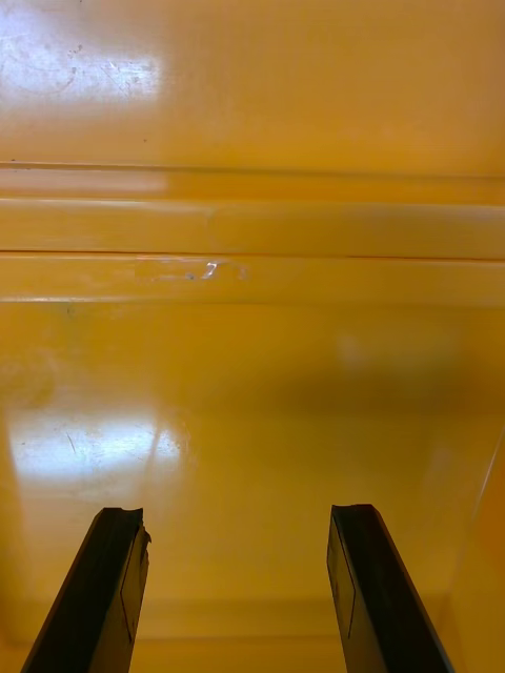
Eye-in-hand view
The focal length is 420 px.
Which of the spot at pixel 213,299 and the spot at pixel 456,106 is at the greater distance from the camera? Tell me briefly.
I think the spot at pixel 456,106.
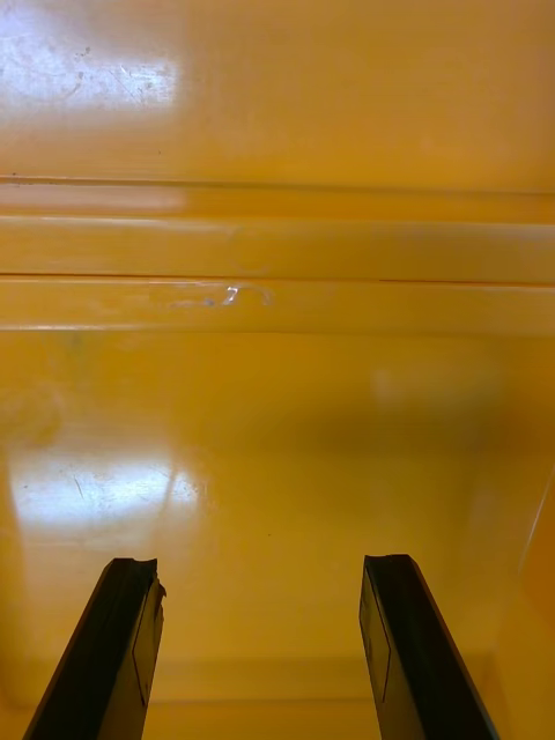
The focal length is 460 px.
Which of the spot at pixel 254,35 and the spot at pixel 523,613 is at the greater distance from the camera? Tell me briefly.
I think the spot at pixel 523,613.
